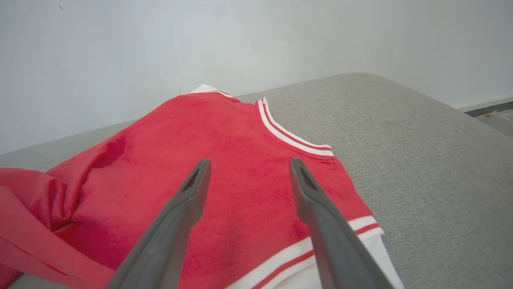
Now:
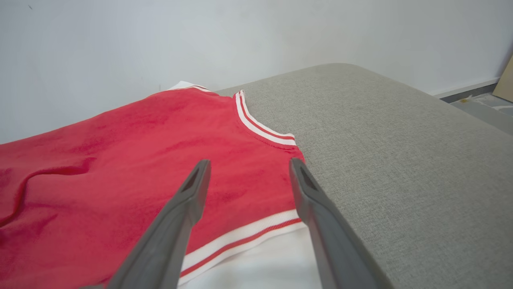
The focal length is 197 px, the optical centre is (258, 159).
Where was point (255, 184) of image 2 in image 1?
[282, 199]
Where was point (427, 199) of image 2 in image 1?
[466, 226]
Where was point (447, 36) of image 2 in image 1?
[473, 49]
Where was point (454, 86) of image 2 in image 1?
[478, 100]
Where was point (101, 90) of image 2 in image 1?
[123, 90]
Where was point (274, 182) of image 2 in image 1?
hidden
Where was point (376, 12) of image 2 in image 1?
[402, 22]
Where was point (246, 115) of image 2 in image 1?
[272, 124]
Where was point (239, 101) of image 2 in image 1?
[262, 108]
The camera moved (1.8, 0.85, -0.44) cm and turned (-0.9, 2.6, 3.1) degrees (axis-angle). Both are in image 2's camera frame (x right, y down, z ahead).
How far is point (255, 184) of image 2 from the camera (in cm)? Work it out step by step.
Match in image 1: (282, 199)
Lens distortion: small
With the camera's turn undone = (282, 199) rotated by (0.9, -2.6, -3.1) degrees = (275, 195)
Parallax in x = 275 - 255 = 20 px
Pixels from centre = 275 - 258 = 17 px
Depth = (focal length * move right - pixels from centre * move ahead) / parallax = (197 * 1.8 - 17 * (-0.44)) / 20 = (354.6 - (-7.48)) / 20 = 362.08 / 20 = 18.1 cm
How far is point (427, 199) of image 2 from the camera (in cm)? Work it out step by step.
Match in image 1: (466, 226)
Lens distortion: too large to triangulate
Estimated depth: about 15.4 cm
